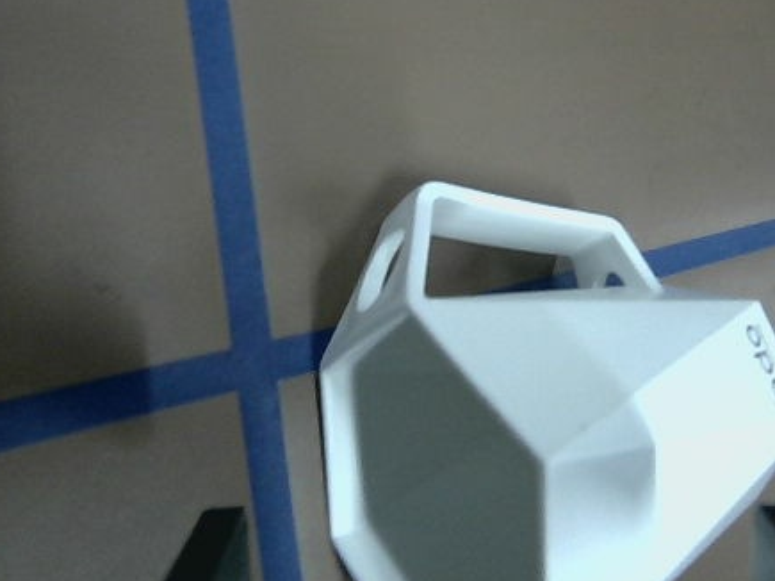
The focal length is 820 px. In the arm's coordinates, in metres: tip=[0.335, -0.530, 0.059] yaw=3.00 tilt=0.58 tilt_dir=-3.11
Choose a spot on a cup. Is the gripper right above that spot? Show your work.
Cup: at (578, 450)
Going straight down, the gripper lands at: (503, 516)
Error right in the picture ≈ 0.009 m
Error up in the picture ≈ 0.013 m
Picture right, in the arm's axes = (cos(yaw), sin(yaw)) = (cos(3.00), sin(3.00)) = (-0.990, 0.141)
Picture up, in the arm's axes = (-sin(yaw), cos(yaw)) = (-0.141, -0.990)
Move = error right × picture right + error up × picture up = 0.009 × (-0.990, 0.141) + 0.013 × (-0.141, -0.990) = (-0.011, -0.012) m
Target = tip + move = (0.335, -0.530) + (-0.011, -0.012) = (0.324, -0.542) m
Distance to move = √((-0.011)² + (-0.012)²) = 0.016 m
Lined up (within 0.02 m)? 0.016 < 0.02, so yes
